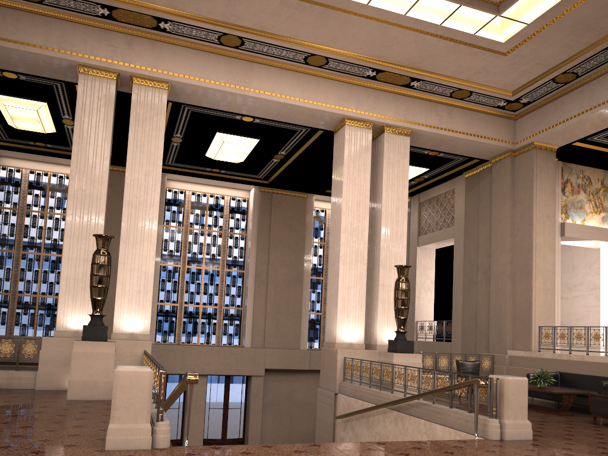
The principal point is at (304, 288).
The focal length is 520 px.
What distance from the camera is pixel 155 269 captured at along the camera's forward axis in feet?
56.4

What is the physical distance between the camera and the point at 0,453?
4.86m

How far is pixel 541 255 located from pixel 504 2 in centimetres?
608

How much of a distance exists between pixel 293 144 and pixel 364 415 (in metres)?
8.02

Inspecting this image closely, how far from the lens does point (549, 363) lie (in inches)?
468

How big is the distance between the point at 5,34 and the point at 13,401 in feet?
22.5

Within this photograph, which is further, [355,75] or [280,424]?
[280,424]

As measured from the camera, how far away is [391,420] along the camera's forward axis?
9.13 m

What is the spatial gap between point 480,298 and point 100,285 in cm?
1024

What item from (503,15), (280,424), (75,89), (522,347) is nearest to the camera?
(503,15)

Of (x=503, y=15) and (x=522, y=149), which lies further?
(x=522, y=149)

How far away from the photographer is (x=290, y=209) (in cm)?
1881

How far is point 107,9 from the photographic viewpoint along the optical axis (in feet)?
32.7

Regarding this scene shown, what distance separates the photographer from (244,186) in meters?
18.6

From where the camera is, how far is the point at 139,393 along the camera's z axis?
17.6 feet

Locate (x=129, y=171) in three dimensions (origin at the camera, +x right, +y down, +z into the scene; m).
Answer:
(-3.54, -2.35, 10.59)

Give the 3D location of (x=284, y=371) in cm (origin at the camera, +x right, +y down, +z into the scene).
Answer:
(-71, 297, 1866)

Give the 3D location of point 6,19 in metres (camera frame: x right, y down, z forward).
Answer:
(-5.61, -5.06, 9.86)

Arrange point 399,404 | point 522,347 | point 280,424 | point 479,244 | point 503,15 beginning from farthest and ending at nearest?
point 280,424 → point 479,244 → point 522,347 → point 503,15 → point 399,404

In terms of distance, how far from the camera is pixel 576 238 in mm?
14385

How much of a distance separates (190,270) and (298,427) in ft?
22.1

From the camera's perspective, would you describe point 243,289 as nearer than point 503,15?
No

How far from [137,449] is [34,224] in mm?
13732
